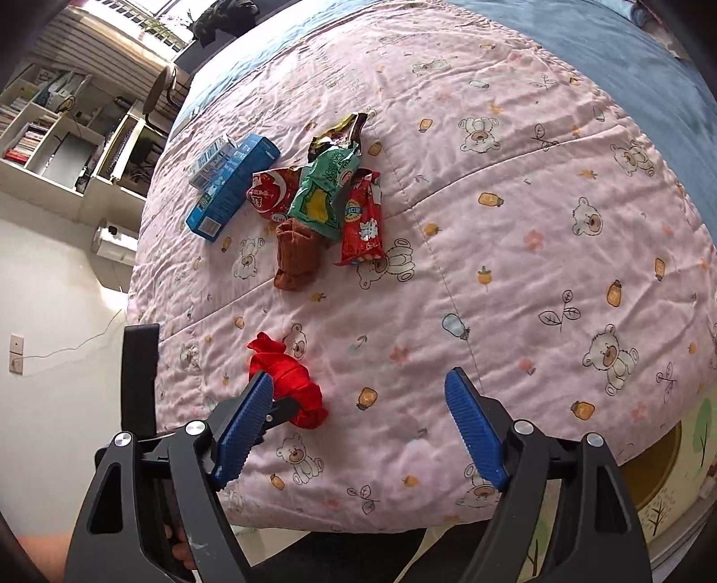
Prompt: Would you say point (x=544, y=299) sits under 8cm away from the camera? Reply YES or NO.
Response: NO

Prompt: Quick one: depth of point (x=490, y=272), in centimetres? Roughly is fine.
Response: Estimated at 21cm.

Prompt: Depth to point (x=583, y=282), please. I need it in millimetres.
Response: The camera is 174mm from point (x=583, y=282).

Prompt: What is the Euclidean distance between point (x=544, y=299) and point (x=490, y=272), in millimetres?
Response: Around 53mm.

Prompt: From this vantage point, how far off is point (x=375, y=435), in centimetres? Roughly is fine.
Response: It's roughly 23cm from the lens.

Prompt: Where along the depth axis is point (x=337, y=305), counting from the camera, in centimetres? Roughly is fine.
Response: The camera is 27cm from point (x=337, y=305).

